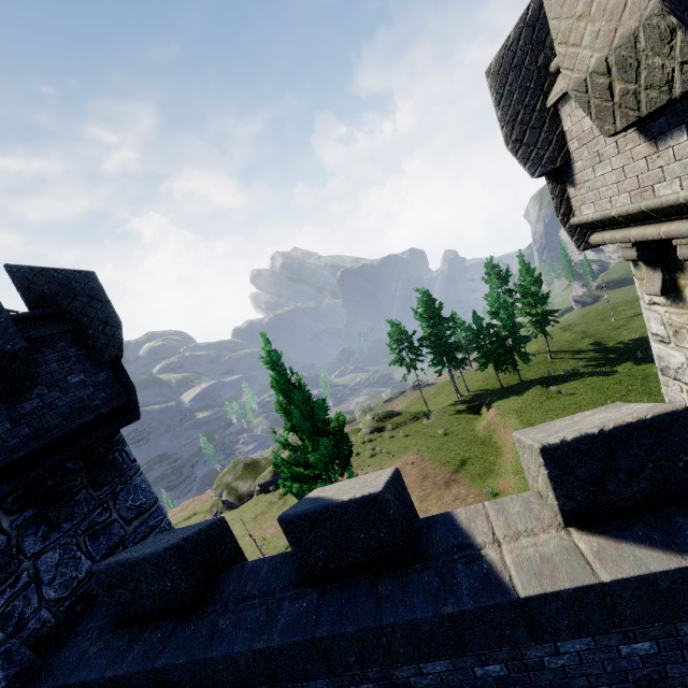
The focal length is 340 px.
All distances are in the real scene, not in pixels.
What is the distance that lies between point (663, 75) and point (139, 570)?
756 cm

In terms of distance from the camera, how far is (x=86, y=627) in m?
5.12

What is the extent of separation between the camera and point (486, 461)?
2756 centimetres

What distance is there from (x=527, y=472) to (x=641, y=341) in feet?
144

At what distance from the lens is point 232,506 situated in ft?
148

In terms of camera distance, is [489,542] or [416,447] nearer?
[489,542]

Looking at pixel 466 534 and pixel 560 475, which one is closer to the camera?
pixel 560 475

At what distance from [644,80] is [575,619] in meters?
4.76

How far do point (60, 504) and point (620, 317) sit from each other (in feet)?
186

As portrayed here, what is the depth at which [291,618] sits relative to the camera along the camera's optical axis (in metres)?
3.87

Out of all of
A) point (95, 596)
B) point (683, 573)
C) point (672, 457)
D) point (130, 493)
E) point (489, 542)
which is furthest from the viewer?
point (130, 493)

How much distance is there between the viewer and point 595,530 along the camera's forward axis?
11.3 feet

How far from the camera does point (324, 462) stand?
33.8 feet

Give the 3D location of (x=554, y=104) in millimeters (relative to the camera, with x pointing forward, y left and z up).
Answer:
(4754, -2904, 3305)

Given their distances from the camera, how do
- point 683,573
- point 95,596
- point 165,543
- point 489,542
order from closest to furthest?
1. point 683,573
2. point 489,542
3. point 165,543
4. point 95,596

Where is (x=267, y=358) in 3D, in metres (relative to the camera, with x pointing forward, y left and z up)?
(10.72, 2.39, -0.45)

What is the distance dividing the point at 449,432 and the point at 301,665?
3209 centimetres

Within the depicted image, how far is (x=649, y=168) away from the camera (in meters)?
3.68

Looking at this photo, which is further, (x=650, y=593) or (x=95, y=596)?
(x=95, y=596)

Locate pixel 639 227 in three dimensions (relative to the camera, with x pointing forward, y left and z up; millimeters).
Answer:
(4328, -3713, 1468)

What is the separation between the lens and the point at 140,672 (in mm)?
4043

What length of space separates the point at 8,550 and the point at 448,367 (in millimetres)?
38421

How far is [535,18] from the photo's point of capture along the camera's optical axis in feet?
15.1
